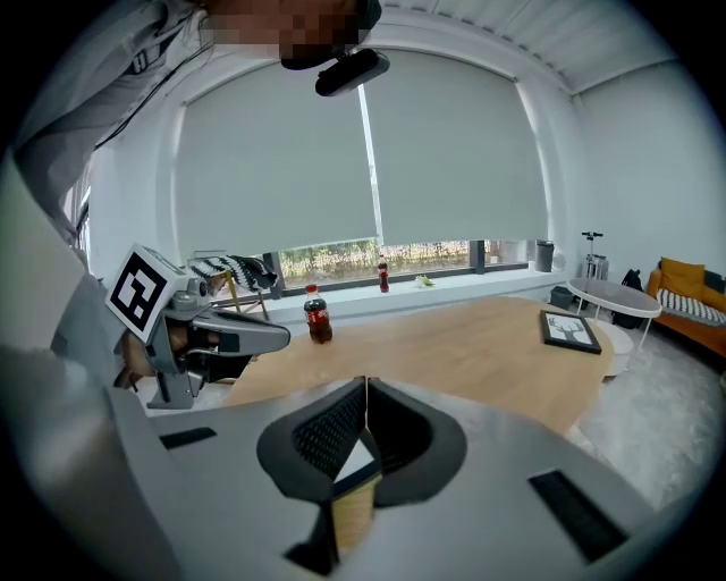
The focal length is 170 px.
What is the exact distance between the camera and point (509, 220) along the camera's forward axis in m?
1.112

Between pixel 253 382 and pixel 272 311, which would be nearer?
pixel 253 382

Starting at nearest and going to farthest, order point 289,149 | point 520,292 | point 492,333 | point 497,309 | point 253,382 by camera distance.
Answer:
point 253,382, point 492,333, point 497,309, point 289,149, point 520,292

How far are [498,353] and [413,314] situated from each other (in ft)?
0.949

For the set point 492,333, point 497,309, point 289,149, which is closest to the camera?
point 492,333

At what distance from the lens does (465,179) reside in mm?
1015

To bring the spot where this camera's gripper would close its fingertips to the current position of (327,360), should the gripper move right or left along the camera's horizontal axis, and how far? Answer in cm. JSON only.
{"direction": "left", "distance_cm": 8.3}

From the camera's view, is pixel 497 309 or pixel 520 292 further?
pixel 520 292

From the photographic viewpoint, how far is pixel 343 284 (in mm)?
1244

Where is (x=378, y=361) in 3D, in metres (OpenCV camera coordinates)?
(0.023, 0.148, 0.345)

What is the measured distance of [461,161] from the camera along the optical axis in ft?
3.203

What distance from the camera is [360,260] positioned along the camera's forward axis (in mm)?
1258

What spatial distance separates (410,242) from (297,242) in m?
0.747

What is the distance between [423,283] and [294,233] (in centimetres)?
91.5

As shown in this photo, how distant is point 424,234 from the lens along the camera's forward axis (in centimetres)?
110.7

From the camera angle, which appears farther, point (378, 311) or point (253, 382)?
point (378, 311)

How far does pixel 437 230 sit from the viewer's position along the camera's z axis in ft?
3.630

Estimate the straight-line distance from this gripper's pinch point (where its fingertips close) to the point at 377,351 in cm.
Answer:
28.8

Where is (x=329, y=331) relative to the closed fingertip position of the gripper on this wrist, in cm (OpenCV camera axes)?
(-9.3, 5.4, 33.2)

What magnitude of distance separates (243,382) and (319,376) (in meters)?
0.171

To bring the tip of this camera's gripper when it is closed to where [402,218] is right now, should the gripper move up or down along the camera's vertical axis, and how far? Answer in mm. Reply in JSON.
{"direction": "up", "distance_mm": 539}

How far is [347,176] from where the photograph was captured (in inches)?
37.79

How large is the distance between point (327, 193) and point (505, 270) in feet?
5.305

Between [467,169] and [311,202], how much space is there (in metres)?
1.147

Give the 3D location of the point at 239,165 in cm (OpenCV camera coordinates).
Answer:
(-86.8, -86.2, 84.1)

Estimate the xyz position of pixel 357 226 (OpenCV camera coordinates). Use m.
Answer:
(-0.061, -0.419, 1.055)

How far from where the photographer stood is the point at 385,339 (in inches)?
16.73
